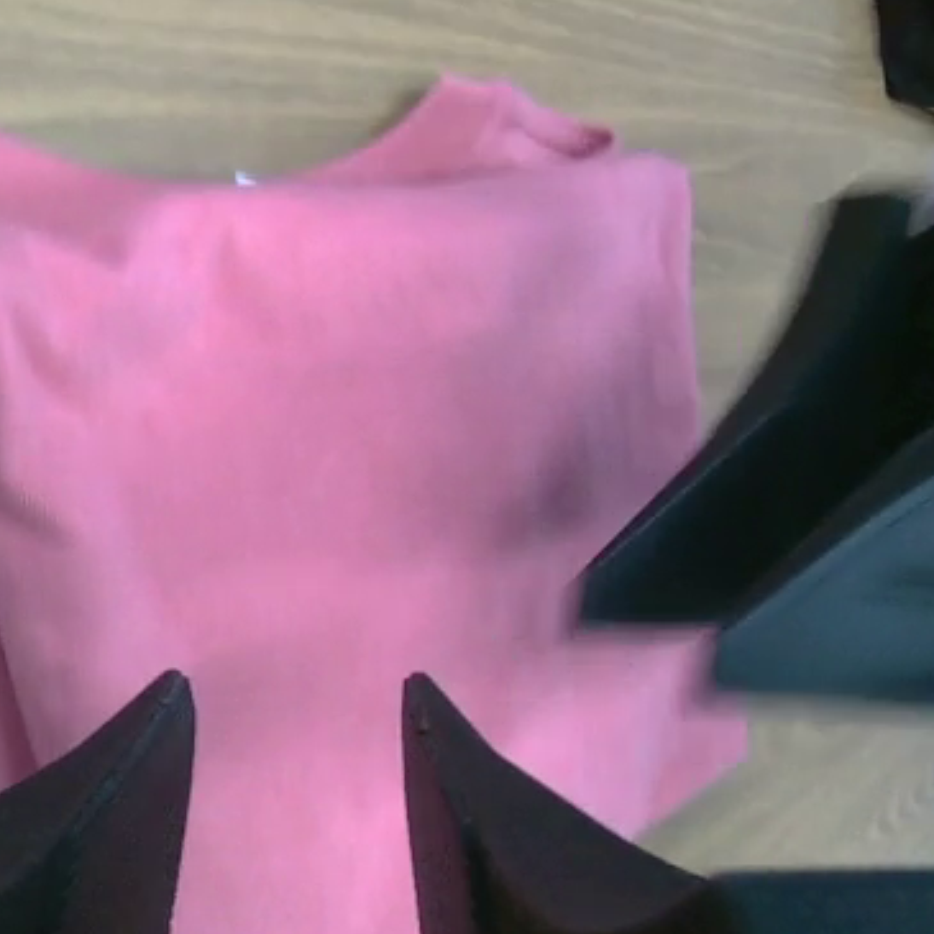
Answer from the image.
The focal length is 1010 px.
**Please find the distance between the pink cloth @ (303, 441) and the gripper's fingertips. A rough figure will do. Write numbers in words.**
Nine centimetres.

